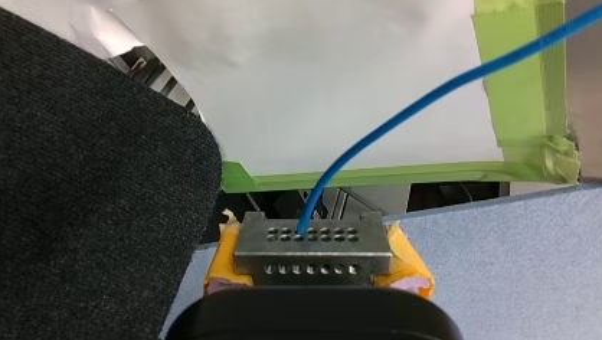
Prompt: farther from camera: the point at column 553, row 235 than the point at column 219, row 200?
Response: No.

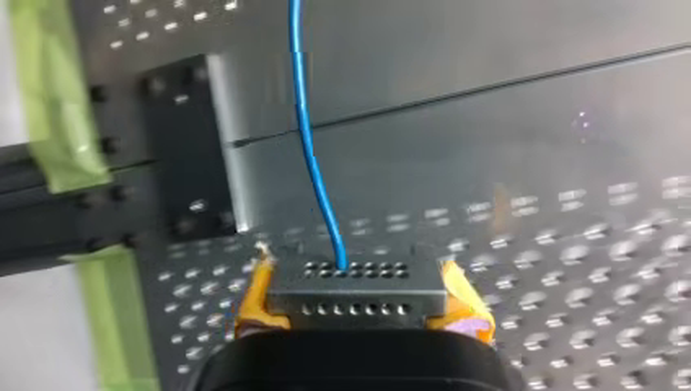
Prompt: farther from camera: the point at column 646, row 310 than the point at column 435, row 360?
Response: Yes.

